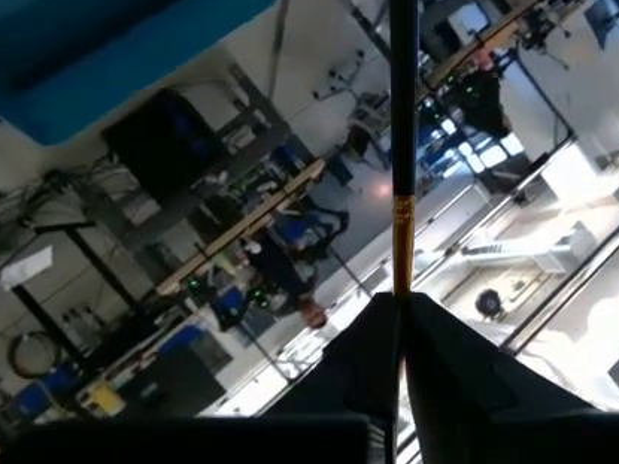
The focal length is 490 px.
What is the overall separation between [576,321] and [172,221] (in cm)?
255.6

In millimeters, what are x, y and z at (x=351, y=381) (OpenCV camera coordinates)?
(6, 20, 66)

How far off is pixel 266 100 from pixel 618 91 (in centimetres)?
301.9

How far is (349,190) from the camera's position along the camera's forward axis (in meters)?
4.057

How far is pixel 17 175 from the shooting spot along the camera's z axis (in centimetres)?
249.1

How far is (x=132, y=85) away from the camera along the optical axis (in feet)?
1.470

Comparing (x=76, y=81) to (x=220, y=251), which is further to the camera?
(x=220, y=251)

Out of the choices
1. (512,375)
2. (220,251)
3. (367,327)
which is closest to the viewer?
(512,375)

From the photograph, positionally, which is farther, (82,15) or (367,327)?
(82,15)

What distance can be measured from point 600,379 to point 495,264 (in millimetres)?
1790

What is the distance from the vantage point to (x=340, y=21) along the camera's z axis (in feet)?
11.733

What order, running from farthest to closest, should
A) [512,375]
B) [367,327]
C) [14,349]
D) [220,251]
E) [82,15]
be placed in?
[14,349] → [220,251] → [82,15] → [367,327] → [512,375]

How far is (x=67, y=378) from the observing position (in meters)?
3.194

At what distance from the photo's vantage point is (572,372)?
2.683m

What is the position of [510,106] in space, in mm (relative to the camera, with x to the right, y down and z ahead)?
(1663, -1035, 3864)

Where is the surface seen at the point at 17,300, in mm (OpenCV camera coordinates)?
(-1849, 440, 3312)

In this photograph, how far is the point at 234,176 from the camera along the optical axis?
291.4 cm

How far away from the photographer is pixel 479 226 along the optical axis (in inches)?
167.30

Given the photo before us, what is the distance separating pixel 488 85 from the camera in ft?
11.203

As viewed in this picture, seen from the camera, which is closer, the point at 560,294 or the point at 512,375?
the point at 512,375

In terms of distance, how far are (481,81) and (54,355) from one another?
11.102 feet

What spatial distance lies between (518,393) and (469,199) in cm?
446.0

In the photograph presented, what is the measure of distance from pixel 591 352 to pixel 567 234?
1275 mm
